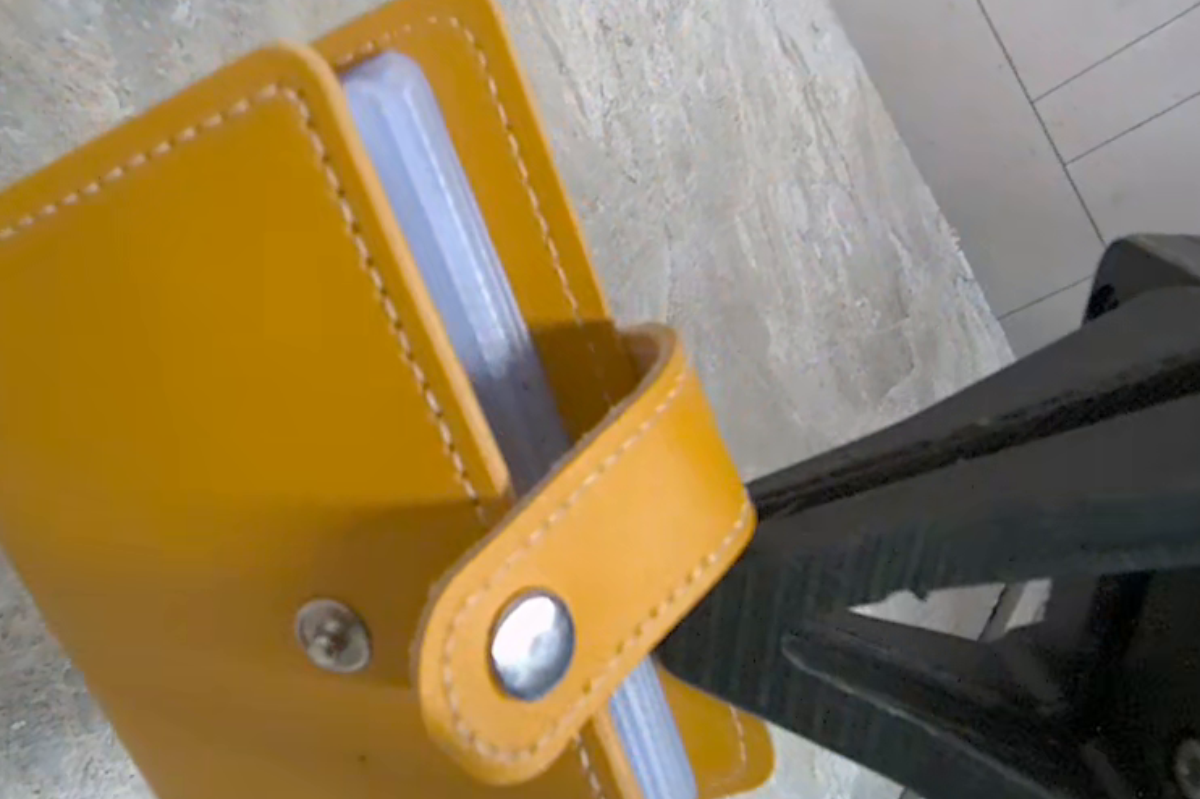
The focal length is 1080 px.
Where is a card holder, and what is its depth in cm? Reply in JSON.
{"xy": [162, 343], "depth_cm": 10.1}
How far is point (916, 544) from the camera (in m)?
0.123
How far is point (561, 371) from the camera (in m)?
0.122
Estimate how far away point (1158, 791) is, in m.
0.131
